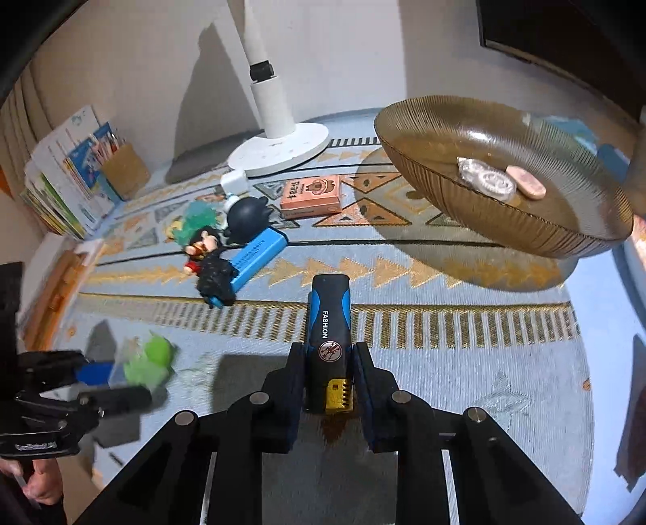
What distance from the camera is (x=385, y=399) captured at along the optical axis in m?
0.079

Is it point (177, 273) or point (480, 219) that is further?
point (177, 273)

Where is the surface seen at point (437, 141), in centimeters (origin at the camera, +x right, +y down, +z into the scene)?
(13.6, -17.3, 24.4)

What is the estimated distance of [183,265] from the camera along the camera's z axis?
0.747 feet

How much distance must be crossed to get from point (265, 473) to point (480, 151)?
38.7 centimetres

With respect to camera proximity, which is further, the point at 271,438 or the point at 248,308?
the point at 248,308

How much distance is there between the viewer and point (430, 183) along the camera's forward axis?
0.133m

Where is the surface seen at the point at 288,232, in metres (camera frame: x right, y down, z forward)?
(-0.033, -0.047, 0.220)

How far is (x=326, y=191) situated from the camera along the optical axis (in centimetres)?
21.3

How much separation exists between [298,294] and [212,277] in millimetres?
63

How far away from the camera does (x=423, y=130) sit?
9.31 inches

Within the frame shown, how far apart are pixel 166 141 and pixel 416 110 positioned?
1.687 ft

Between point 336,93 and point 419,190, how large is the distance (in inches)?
11.79

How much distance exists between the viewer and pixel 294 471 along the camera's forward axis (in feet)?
0.363

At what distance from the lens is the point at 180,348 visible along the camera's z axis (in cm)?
17.1

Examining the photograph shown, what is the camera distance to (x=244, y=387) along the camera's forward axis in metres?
0.146

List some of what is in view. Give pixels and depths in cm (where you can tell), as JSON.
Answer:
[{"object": "pink card box", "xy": [311, 196], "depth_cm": 21.2}, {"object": "ribbed amber glass bowl", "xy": [444, 190]}, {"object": "green toy", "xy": [152, 362]}, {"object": "blue box", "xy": [259, 250], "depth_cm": 19.7}]

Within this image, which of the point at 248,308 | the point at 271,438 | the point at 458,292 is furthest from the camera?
the point at 248,308
